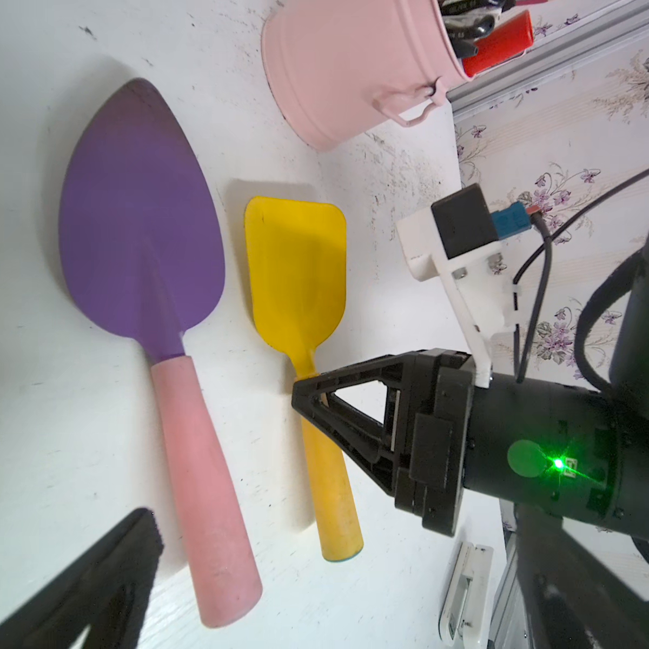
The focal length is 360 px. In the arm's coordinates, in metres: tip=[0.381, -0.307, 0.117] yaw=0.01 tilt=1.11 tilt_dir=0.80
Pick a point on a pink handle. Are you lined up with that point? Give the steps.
Pink handle: pixel (205, 492)
Spot straight below the gripper: (142, 480)
Error right in the image ≈ 0.016 m
Error up in the image ≈ -0.004 m
Image right, in the arm's axes = (cos(yaw), sin(yaw)) = (cos(0.01), sin(0.01)) = (1.000, 0.010)
Image up, in the arm's axes = (-sin(yaw), cos(yaw)) = (-0.010, 1.000)
Move = error right × image right + error up × image up = 0.016 × (1.000, 0.010) + (-0.004) × (-0.010, 1.000) = (0.016, -0.004) m
Target = tip + move = (0.381, -0.307) + (0.016, -0.004) = (0.397, -0.311) m
Distance to move = √(0.016² + (-0.004)²) = 0.016 m
Lined up (within 0.02 m)? 0.016 < 0.02, so yes
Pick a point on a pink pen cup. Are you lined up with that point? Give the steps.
Pink pen cup: pixel (338, 74)
Spot straight below the gripper: (142, 480)
Error right in the image ≈ 0.068 m
Error up in the image ≈ 0.219 m
Image right, in the arm's axes = (cos(yaw), sin(yaw)) = (cos(0.01), sin(0.01)) = (1.000, 0.010)
Image up, in the arm's axes = (-sin(yaw), cos(yaw)) = (-0.010, 1.000)
Move = error right × image right + error up × image up = 0.068 × (1.000, 0.010) + 0.219 × (-0.010, 1.000) = (0.066, 0.220) m
Target = tip + move = (0.381, -0.307) + (0.066, 0.220) = (0.447, -0.087) m
Distance to move = √(0.066² + 0.220²) = 0.230 m
Lined up (within 0.02 m)? 0.230 ≥ 0.02, so no
